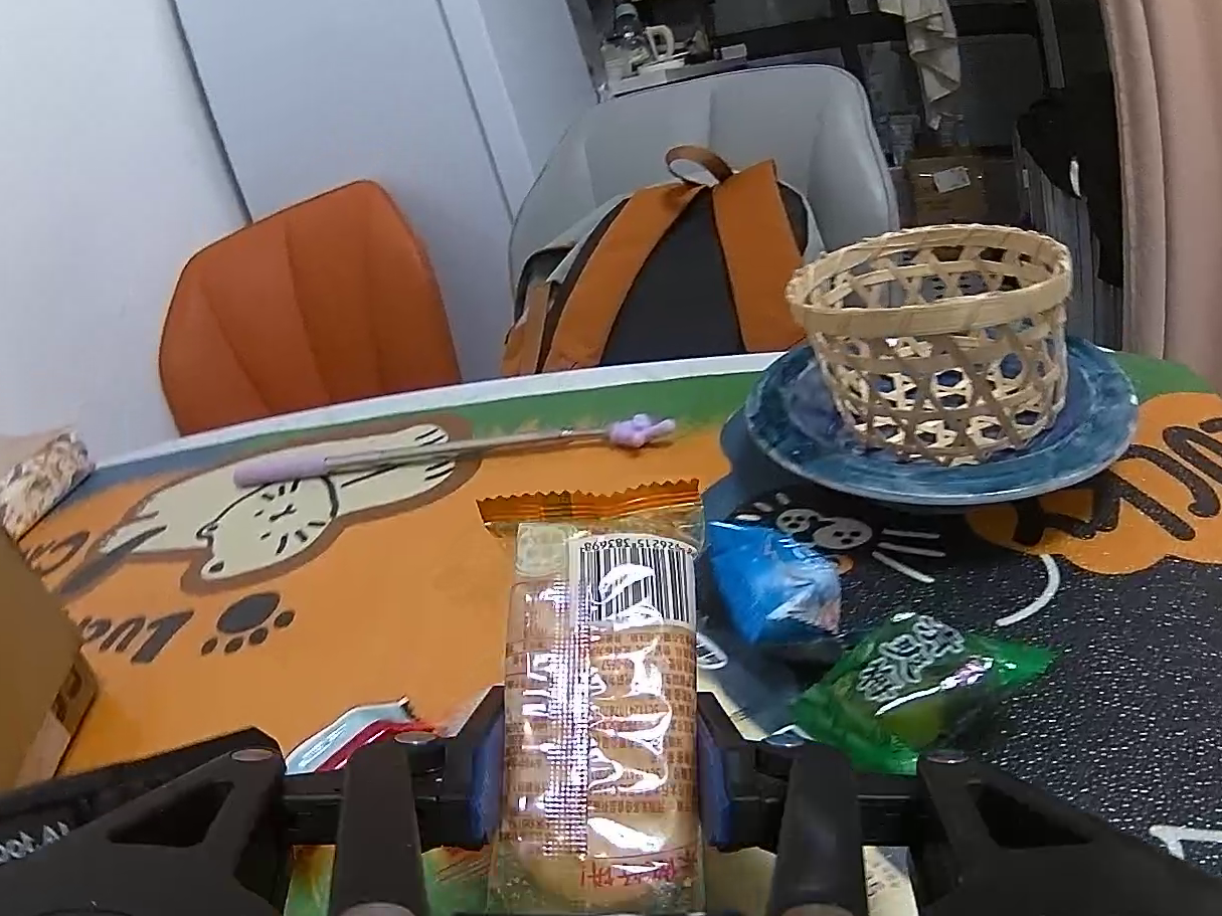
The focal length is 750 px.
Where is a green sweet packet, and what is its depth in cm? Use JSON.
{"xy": [916, 686], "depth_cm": 16.3}
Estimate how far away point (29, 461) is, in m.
0.595
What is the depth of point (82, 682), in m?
0.298
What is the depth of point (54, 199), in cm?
80.7
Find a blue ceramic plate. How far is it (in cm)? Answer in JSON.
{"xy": [793, 417], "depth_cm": 28.7}
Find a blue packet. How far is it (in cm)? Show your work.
Location: (776, 585)
Opposite edges: (716, 584), (839, 584)
Span in the image = 839 - 716 = 123 px
Real span: about 3.7 cm
Distance from the camera = focal length * real span / span in the image = 750 * 3.7 / 123 = 22.6 cm
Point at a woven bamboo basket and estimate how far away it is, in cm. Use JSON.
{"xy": [938, 327], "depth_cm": 21.2}
